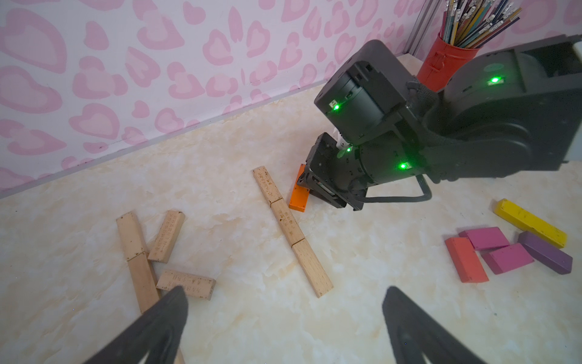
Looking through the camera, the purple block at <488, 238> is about 32.3 centimeters away.
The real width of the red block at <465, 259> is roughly 3.5 centimeters.
